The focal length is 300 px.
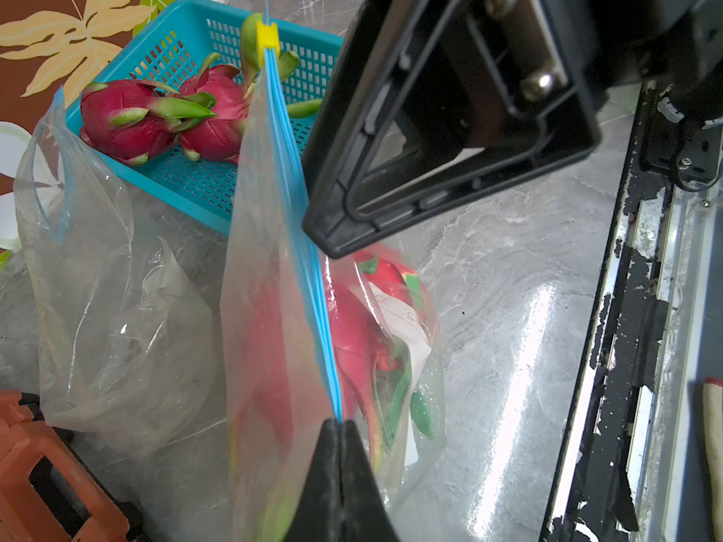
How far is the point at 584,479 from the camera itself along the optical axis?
29.4cm

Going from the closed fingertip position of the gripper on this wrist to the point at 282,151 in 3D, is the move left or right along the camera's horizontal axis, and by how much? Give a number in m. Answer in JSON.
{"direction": "left", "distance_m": 0.022}

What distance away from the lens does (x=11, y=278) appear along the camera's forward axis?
0.385 m

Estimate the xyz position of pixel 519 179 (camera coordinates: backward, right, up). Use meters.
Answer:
(-0.090, 0.044, 0.024)

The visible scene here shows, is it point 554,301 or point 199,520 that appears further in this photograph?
point 554,301

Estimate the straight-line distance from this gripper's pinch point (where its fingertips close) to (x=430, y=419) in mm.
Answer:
244

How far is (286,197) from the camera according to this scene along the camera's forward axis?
4.31 inches

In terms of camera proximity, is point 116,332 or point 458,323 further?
point 458,323

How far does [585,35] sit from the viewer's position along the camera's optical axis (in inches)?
3.16

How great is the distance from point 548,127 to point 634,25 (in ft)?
0.089

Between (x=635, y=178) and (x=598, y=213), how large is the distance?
68 mm

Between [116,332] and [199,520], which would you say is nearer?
[116,332]

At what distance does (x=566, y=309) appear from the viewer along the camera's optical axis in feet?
1.140

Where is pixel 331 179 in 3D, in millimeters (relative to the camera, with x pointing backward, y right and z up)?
(-81, -8, 23)

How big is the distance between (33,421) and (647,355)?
24.56 inches

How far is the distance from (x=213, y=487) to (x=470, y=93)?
0.374 metres

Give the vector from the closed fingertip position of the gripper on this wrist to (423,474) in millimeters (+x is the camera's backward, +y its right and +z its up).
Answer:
(-199, 65, -131)

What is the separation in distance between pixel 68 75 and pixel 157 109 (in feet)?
0.857

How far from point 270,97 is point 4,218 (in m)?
0.570

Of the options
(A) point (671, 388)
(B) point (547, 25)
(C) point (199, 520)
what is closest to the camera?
(B) point (547, 25)

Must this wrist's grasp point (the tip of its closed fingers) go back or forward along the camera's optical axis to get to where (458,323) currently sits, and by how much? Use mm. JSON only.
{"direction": "forward", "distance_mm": 250}

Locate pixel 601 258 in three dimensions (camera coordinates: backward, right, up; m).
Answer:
(-0.366, 0.270, 0.013)

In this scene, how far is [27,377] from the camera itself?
1.109ft

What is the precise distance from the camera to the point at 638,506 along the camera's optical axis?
0.284 m

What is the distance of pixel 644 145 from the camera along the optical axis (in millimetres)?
411

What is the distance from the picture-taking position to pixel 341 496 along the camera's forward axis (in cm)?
6.7

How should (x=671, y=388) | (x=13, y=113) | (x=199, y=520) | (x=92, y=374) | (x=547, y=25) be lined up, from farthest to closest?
(x=13, y=113), (x=671, y=388), (x=199, y=520), (x=92, y=374), (x=547, y=25)
